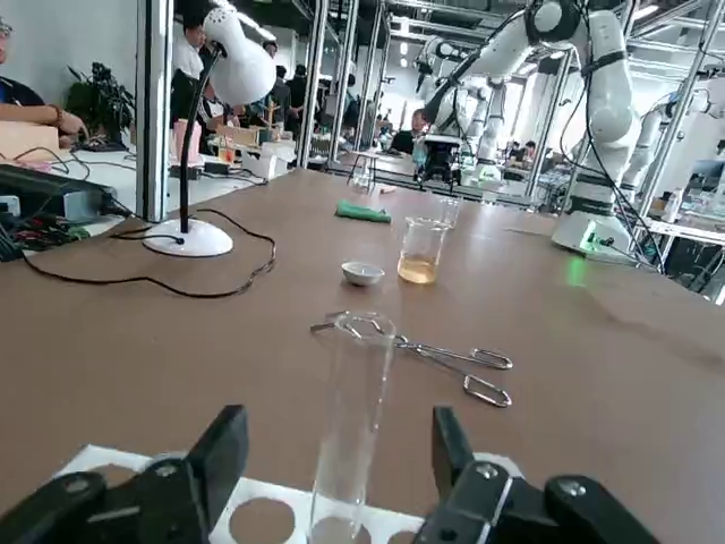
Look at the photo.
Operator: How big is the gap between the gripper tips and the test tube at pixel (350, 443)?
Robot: Distance is 2.4 centimetres.
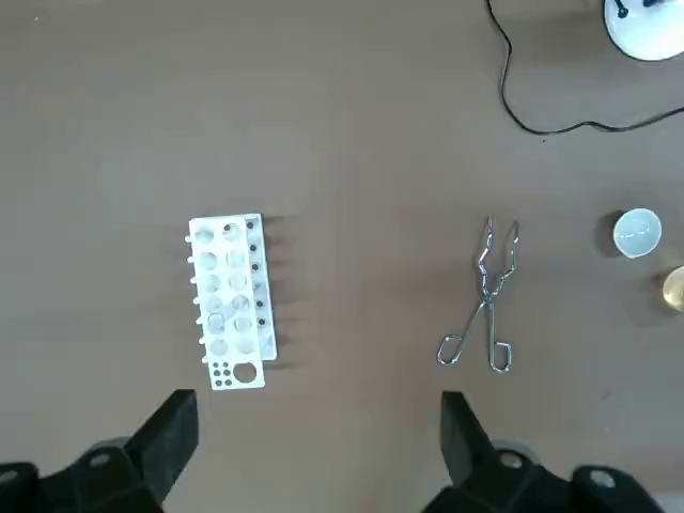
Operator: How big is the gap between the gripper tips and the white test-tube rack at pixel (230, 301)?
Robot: Distance is 38.8 centimetres.
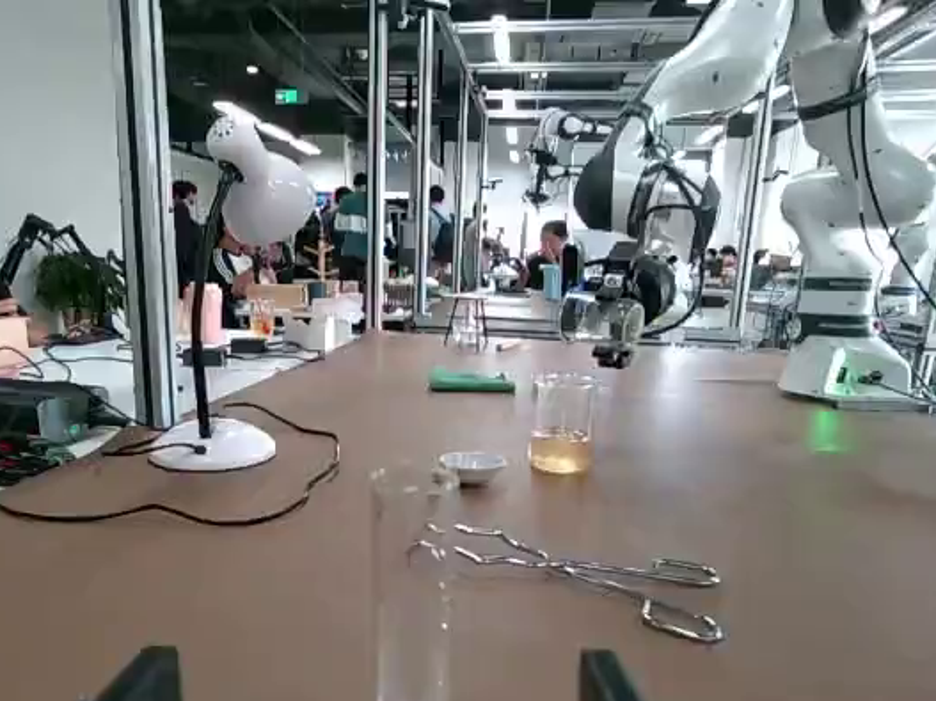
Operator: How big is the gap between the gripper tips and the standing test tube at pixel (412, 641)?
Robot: Distance is 1.0 centimetres.
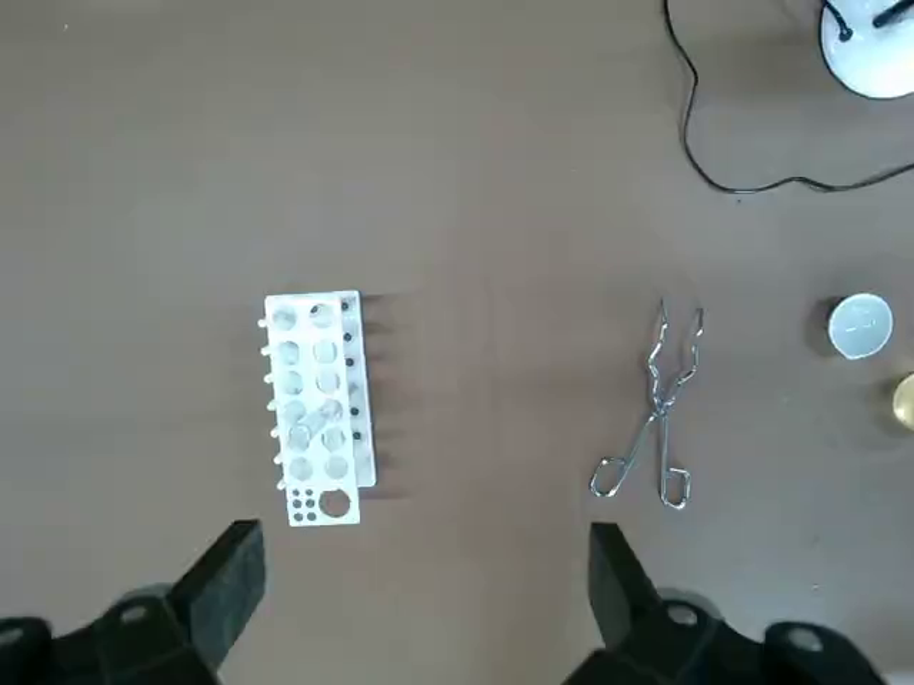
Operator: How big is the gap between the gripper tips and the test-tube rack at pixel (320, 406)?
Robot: Distance is 38.4 centimetres.
